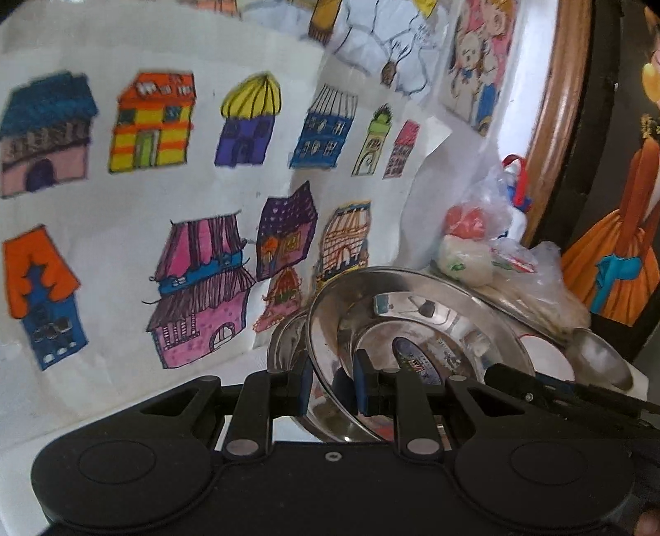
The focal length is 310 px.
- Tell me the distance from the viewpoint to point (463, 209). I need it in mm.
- 450 mm.
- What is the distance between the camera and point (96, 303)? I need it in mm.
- 128 mm.
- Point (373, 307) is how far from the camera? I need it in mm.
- 217 mm.
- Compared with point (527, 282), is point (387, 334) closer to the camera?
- Yes.
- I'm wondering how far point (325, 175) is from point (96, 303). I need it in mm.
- 175 mm.
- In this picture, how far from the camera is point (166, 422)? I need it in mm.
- 63 mm.
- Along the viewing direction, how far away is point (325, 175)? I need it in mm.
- 217 mm.
